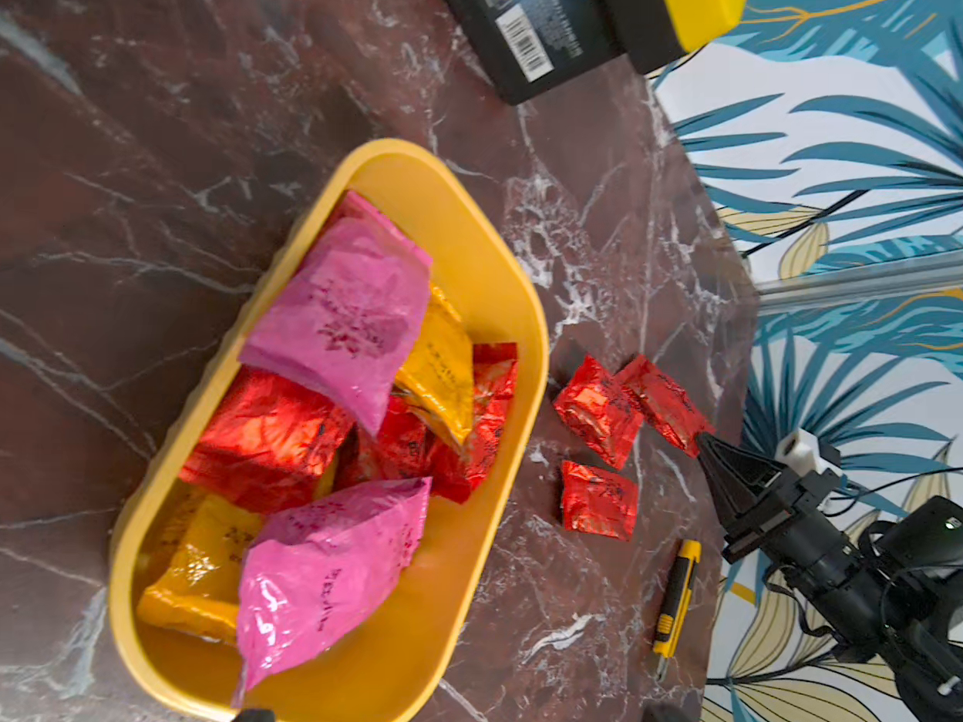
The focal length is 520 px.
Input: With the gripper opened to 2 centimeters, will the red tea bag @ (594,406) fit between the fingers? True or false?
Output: false
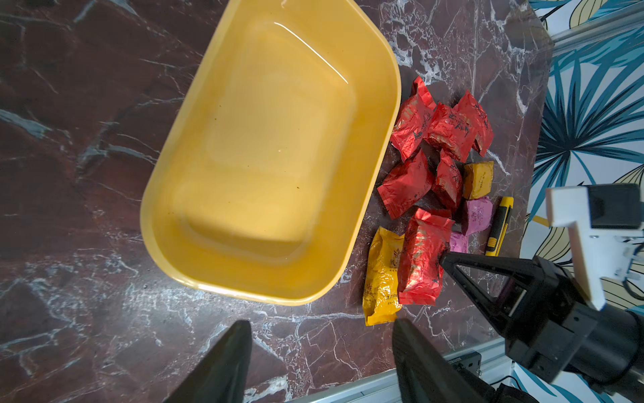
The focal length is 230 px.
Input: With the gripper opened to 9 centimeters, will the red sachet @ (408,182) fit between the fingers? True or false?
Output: true
